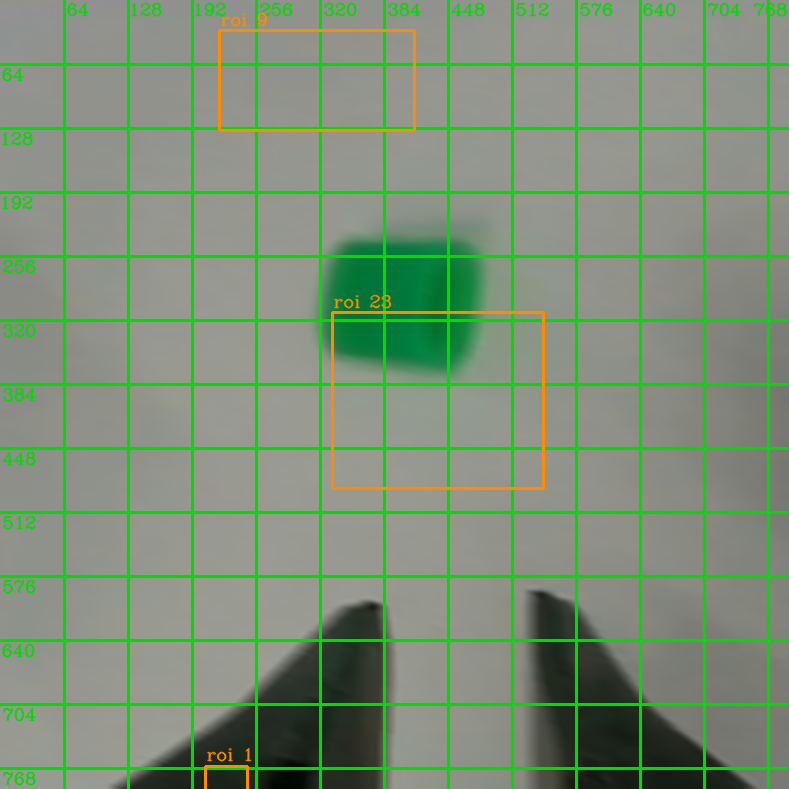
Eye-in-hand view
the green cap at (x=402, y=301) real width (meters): 0.03
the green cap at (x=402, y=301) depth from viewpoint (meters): 0.25
